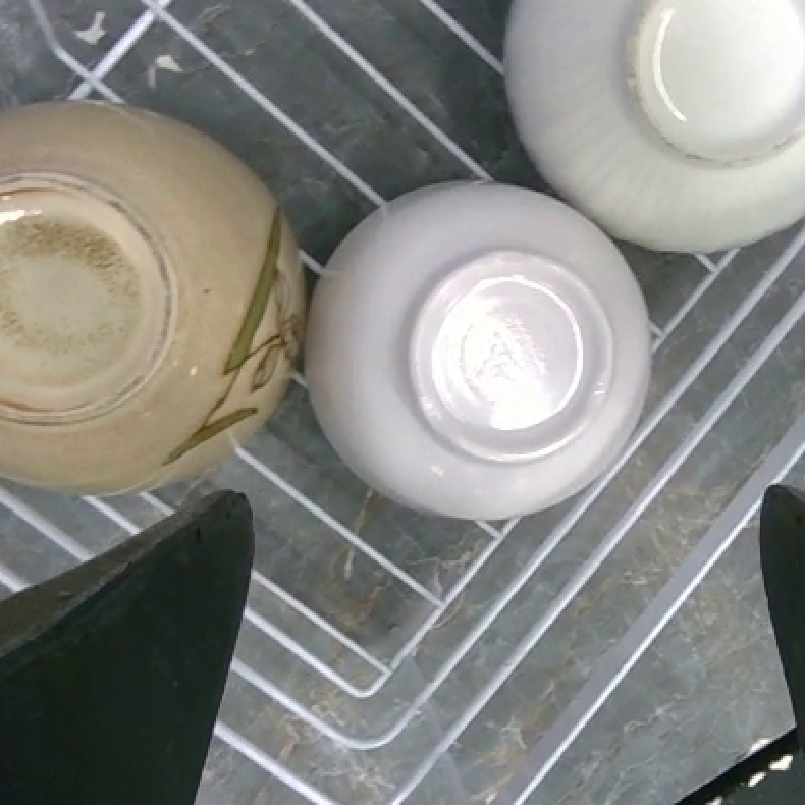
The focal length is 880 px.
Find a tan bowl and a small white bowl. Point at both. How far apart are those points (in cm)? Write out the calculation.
Tan bowl: at (88, 294), depth: about 21.1 cm
Small white bowl: at (477, 316), depth: about 24.0 cm
Gap in the image plane: about 9.3 cm
Depth gap = 24.0 - 21.1 = 2.9 cm
Distance = sqrt(gap in the image plane^2 + depth gap^2) = sqrt(9.3^2 + 2.9^2) = 9.7 cm
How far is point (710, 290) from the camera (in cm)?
33.3
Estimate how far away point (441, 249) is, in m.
0.243
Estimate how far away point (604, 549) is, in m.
0.333
